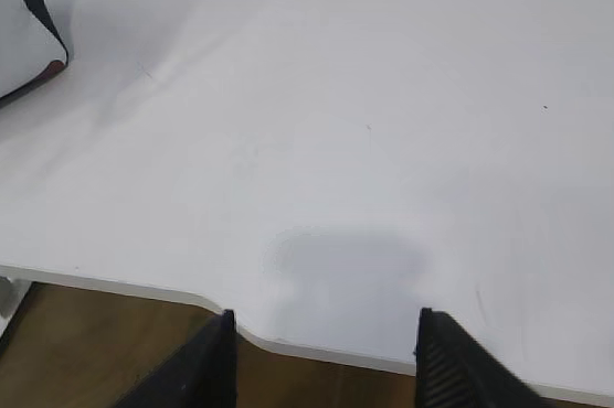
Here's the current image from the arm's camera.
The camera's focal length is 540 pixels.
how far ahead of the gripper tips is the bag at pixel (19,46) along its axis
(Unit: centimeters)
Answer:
~37.2cm
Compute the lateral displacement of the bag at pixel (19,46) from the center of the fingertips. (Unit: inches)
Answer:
Left by 9.4in
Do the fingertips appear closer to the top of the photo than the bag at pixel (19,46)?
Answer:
No
